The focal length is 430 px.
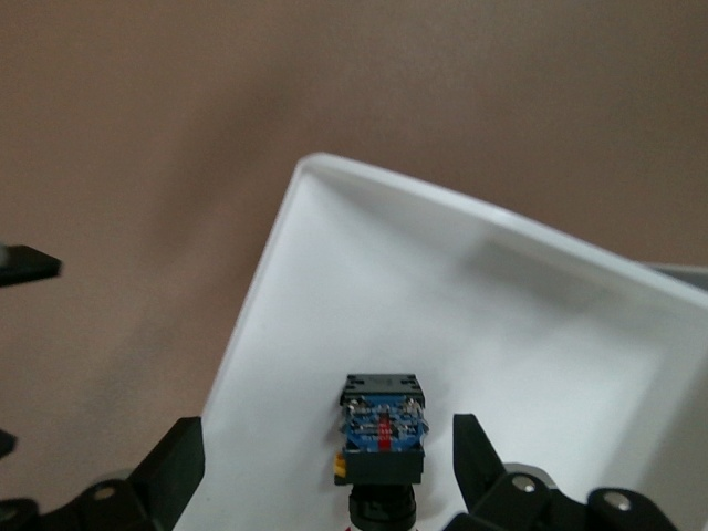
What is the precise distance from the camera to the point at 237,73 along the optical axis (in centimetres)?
33.3

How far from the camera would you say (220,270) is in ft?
1.14

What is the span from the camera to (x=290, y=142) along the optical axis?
338 millimetres

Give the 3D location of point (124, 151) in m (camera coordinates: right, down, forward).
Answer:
(-0.185, -0.093, 0.338)

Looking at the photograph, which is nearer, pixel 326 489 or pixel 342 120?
pixel 326 489

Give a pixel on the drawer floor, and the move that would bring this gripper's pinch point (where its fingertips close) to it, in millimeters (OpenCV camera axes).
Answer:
[509, 332], offset (82, -29, 35)

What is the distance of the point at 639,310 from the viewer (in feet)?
0.60

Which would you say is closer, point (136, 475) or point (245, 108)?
point (136, 475)

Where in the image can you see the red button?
(382, 436)

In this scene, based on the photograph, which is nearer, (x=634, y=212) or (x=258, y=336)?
(x=258, y=336)

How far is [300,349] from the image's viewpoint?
19.8 centimetres

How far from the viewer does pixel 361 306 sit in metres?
0.20

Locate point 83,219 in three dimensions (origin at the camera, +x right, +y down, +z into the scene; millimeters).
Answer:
(-221, -39, 344)

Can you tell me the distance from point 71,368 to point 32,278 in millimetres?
232

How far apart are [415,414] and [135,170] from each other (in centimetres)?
29.0

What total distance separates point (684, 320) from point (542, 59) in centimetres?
23.5

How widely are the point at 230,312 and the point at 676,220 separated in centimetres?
36.8

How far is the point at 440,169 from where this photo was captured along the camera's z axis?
0.34 meters

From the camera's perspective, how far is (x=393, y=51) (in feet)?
1.08
